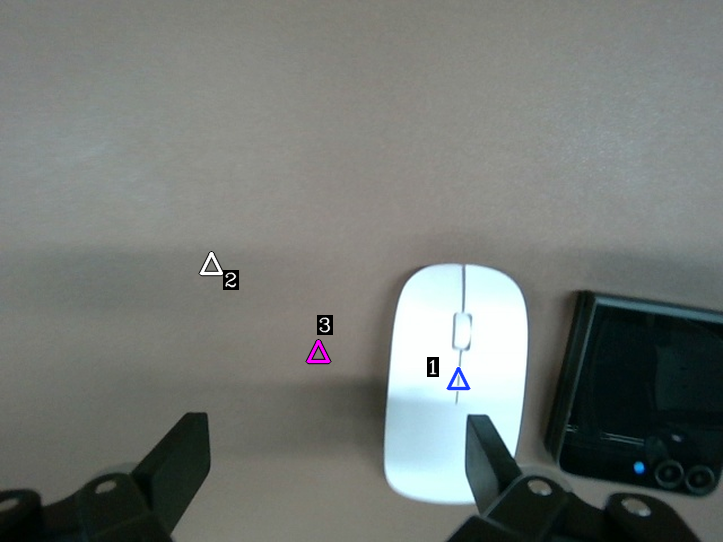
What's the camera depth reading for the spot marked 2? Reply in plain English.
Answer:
Looks like 20.4 centimeters.
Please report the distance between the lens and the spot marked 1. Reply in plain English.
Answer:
It's about 18.1 centimeters away.
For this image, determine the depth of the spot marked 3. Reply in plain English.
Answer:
That's 20.6 centimeters.
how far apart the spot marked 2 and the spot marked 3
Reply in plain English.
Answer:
I get 6.5 centimeters.
